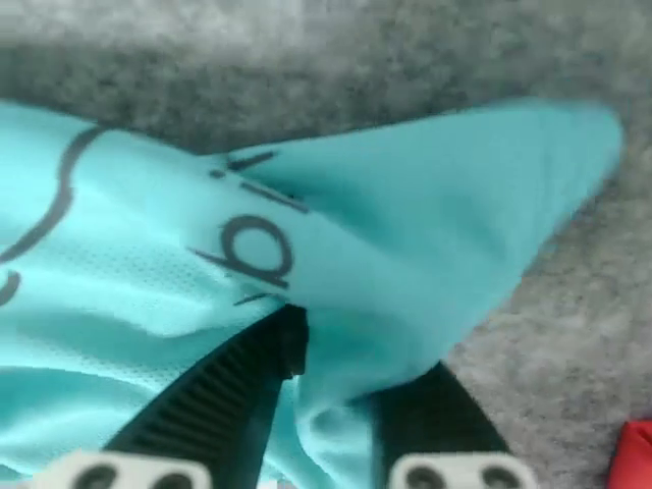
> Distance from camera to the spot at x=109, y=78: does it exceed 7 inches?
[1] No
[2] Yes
1
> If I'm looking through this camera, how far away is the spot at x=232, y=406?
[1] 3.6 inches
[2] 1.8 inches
1
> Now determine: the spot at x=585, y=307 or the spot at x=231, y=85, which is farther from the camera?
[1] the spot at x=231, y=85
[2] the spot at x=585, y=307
2
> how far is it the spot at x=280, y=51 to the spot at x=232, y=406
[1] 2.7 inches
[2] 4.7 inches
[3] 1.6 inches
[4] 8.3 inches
1
